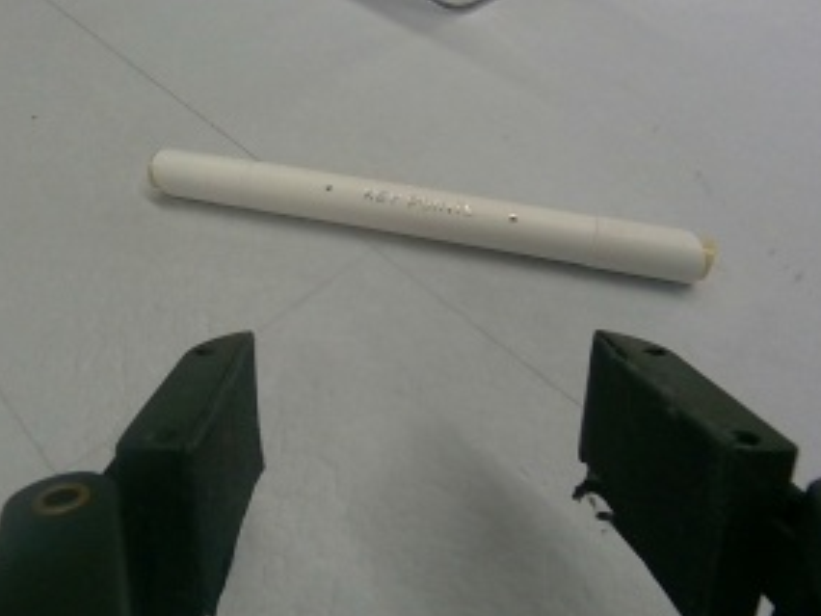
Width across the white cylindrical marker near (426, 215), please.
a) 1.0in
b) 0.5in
b
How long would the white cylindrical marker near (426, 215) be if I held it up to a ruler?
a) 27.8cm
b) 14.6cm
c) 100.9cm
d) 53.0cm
b
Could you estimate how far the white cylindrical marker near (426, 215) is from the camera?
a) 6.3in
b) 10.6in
a
